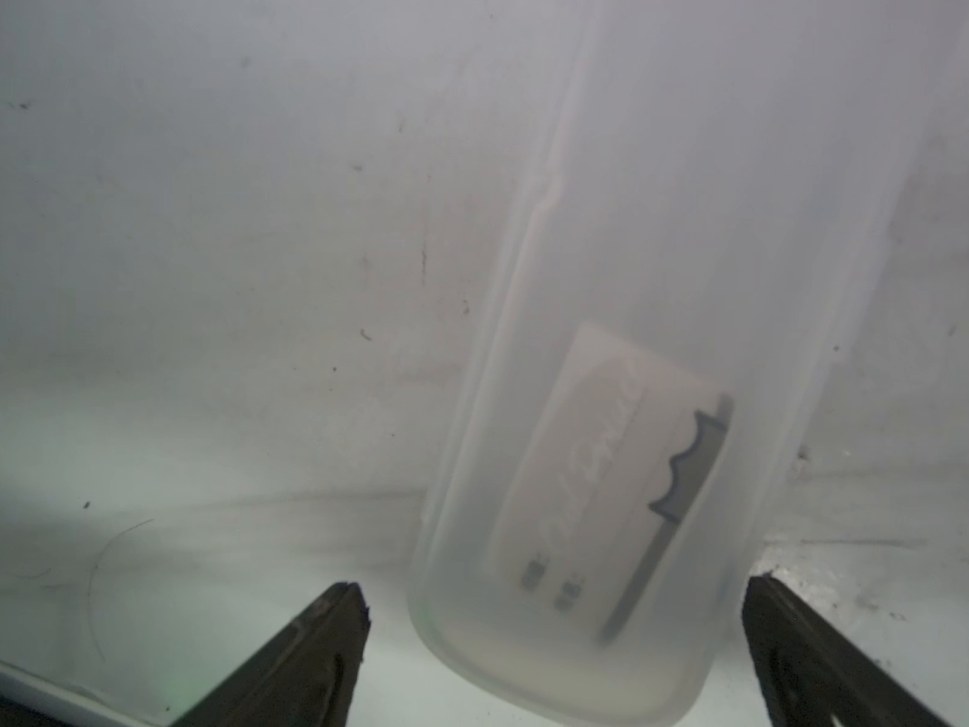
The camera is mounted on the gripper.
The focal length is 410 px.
Which way, and how far, should the hand shift sideways to be centered on the frosted case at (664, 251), in centimeters? Just the number. Positive means right. Answer: 3.1
vertical offset, wrist-cam image, gripper line to the frosted case
[centimeters] Just the number. Use signs: + is down. Answer: -6.6
how far do I still have to push forward to be even with the frosted case
[centimeters] Just the number. Answer: 3.7
